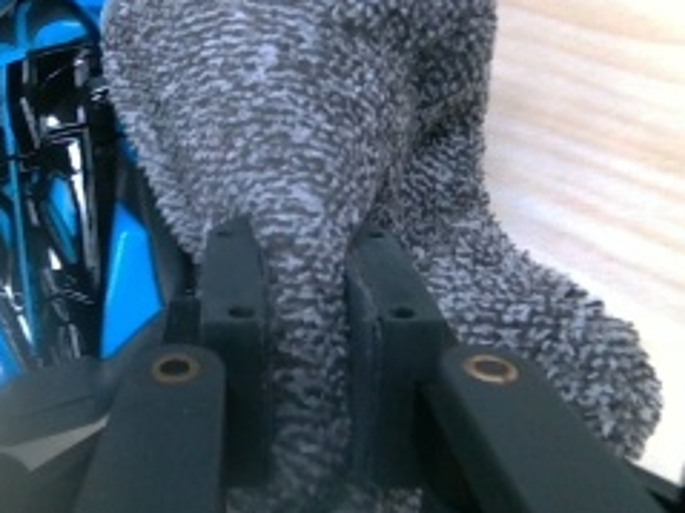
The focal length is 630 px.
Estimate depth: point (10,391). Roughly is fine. 12 cm.
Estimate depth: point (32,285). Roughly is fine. 13 cm.
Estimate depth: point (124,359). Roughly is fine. 11 cm.
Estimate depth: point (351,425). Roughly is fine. 8 cm.
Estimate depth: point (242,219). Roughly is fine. 9 cm.
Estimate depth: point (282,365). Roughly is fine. 8 cm.
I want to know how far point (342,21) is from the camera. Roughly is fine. Looks like 9 cm.
